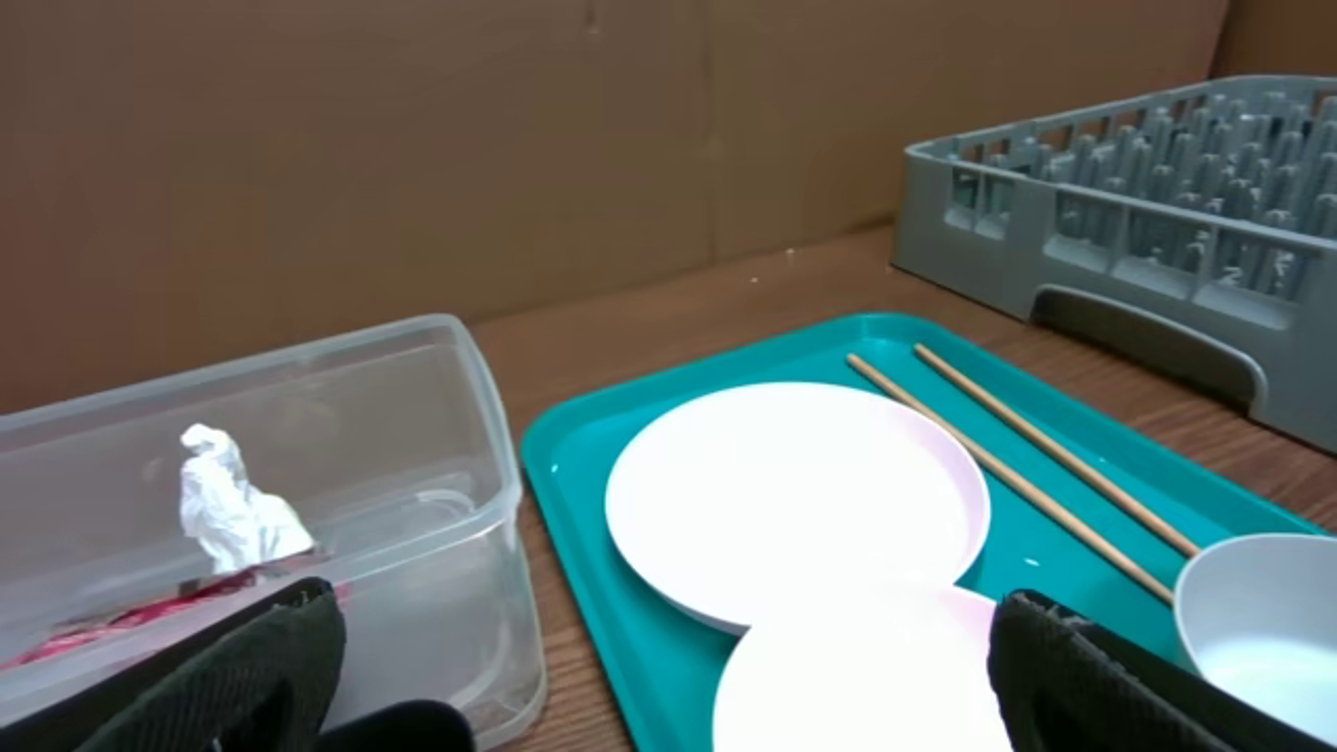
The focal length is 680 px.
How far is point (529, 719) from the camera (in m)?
0.262
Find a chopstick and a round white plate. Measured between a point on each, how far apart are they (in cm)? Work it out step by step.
Chopstick: at (1010, 477), depth ~ 34.9 cm
Round white plate: at (790, 483), depth ~ 36.6 cm
Offset in the image plane ~ 11.1 cm
Depth offset = 36.6 - 34.9 = 1.7 cm
Distance = sqrt(offset in the image plane**2 + depth offset**2) = sqrt(11.1**2 + 1.7**2) = 11.2 cm
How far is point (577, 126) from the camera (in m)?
0.564
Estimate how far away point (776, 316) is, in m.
0.562
